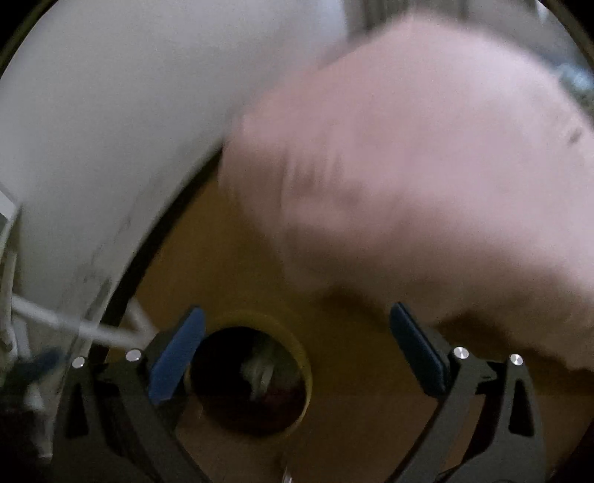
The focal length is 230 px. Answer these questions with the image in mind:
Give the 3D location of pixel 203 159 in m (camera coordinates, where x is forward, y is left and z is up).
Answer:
(0.888, 0.410, 0.371)

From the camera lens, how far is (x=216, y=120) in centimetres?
84.6

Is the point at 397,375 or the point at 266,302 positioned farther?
the point at 266,302

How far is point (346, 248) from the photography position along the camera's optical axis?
0.276m

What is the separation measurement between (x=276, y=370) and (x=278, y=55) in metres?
1.357

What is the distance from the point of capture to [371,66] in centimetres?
37.6

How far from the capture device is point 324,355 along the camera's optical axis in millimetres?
532

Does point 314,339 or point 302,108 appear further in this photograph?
point 314,339

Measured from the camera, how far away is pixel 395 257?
0.807ft

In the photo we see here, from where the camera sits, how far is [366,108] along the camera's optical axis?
0.308m

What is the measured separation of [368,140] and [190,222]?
0.751 metres

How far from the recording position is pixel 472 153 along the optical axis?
22.8 centimetres

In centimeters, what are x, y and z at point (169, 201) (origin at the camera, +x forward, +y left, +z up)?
(82.8, 53.0, 17.7)

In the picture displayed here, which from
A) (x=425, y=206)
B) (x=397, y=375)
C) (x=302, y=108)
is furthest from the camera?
(x=397, y=375)

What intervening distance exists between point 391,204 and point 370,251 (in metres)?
0.060

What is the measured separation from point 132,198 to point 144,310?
42.4cm

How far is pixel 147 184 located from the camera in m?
0.713
